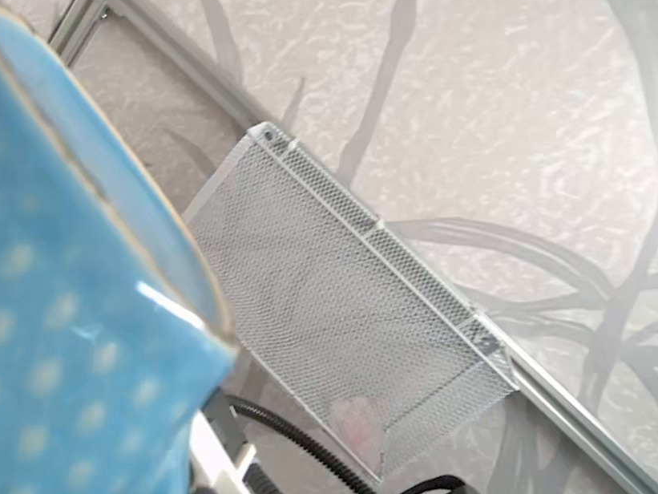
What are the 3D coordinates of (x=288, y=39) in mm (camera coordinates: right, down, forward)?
(-49, -226, 631)

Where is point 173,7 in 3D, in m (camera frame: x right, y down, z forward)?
(-0.188, -0.274, 0.623)

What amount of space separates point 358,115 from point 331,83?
4.7cm

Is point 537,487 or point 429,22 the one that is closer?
point 429,22

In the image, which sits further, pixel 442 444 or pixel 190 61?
pixel 442 444

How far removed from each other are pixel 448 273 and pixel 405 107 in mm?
184

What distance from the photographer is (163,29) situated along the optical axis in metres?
0.610

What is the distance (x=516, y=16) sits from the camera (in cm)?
61.9

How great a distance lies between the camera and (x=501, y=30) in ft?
2.045

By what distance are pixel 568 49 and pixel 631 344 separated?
0.298 meters

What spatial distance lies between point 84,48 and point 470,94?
1.518 ft

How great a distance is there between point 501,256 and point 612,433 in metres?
0.216

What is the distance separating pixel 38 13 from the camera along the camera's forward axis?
560 millimetres

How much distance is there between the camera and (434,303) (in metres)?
0.662

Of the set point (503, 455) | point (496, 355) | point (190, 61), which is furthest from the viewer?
point (503, 455)

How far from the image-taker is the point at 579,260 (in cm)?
67.8

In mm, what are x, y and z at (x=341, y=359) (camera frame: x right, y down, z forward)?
(7, 124, 684)

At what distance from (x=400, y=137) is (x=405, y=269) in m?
0.138

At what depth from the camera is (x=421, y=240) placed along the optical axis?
2.236 feet

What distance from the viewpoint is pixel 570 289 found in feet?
2.249

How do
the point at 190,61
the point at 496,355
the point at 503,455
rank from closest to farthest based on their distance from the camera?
1. the point at 190,61
2. the point at 496,355
3. the point at 503,455

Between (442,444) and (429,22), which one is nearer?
(429,22)

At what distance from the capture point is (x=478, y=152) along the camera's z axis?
0.654 metres
